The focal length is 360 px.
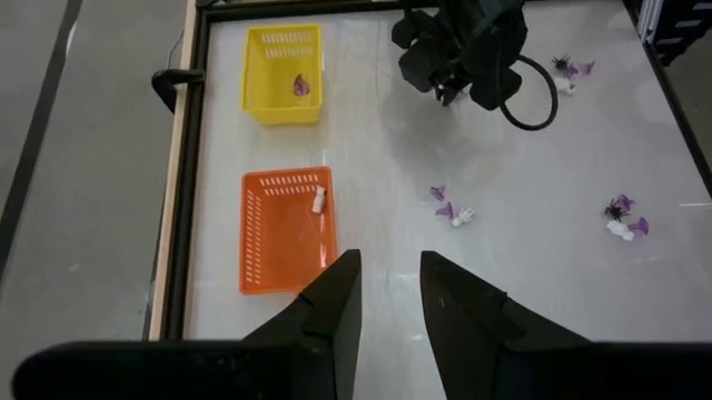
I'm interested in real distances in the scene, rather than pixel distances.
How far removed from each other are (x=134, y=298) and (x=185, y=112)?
1035mm

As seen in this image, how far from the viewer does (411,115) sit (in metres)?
0.549

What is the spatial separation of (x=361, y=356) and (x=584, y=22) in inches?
25.41

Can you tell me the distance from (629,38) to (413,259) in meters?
0.528

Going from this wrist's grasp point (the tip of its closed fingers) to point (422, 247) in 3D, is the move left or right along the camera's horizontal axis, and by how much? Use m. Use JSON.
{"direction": "right", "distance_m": 0.074}

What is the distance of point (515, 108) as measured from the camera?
0.550 metres

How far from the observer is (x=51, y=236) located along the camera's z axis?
4.503ft

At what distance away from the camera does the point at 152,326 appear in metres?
0.441

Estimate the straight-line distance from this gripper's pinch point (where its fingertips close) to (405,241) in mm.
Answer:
378

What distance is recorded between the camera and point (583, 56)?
58.1 centimetres

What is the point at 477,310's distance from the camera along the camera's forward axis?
6.9 cm

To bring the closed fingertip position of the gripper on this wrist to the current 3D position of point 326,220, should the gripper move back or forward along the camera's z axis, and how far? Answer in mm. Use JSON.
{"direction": "forward", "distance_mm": 376}

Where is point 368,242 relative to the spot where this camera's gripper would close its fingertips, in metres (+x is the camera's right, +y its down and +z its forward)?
(0.003, 0.033, 0.374)

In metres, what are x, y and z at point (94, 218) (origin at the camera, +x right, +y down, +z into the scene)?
(-1.035, 0.056, 1.393)

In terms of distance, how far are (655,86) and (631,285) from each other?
0.328 m

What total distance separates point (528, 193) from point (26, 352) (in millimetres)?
1640

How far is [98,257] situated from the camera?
1.338 m

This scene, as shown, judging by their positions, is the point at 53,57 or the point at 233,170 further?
the point at 53,57

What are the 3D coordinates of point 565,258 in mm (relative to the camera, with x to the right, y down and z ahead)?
(272, 72, 471)

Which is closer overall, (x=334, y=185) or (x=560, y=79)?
(x=334, y=185)

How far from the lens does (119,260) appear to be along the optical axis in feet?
4.363

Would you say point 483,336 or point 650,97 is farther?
point 650,97

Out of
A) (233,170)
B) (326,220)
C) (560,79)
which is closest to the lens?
(326,220)

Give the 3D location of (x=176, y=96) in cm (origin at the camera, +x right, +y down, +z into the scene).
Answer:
(-29.2, -17.3, 57.3)

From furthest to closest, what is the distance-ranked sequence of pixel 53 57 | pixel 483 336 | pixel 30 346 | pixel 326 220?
pixel 53 57 → pixel 30 346 → pixel 326 220 → pixel 483 336

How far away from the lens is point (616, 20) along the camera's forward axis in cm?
60.6

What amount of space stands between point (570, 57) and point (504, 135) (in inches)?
7.57
